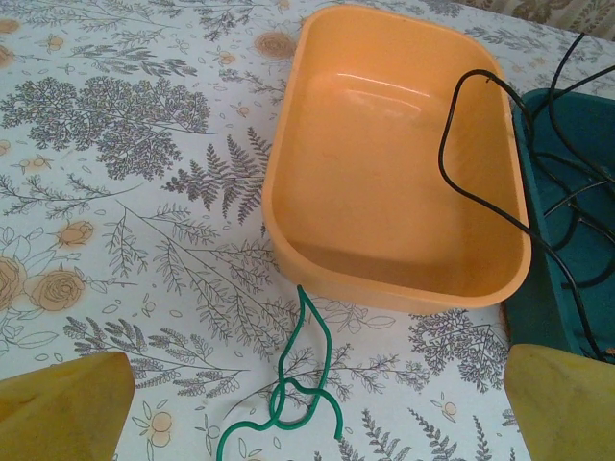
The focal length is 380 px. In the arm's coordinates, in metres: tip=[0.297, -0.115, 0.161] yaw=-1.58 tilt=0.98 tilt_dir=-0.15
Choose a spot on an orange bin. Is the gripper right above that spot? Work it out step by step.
Orange bin: at (288, 125)
Spot straight below the gripper: (269, 409)
Offset right in the image: about 0.001 m
Offset up in the image: about 0.162 m
Image right, in the arm's axes = (cos(yaw), sin(yaw)) = (cos(-1.58), sin(-1.58)) = (-0.009, -1.000)
Image up, in the arm's axes = (-sin(yaw), cos(yaw)) = (1.000, -0.009)
Move = offset right * image right + offset up * image up = 0.001 * (-0.009, -1.000) + 0.162 * (1.000, -0.009) = (0.162, -0.002) m
New position = tip + move = (0.297, -0.115) + (0.162, -0.002) = (0.459, -0.117) m
Length of the move = sqrt(0.162^2 + (-0.002)^2) = 0.162 m
Lined up (within 0.02 m)? 0.162 >= 0.02, so no
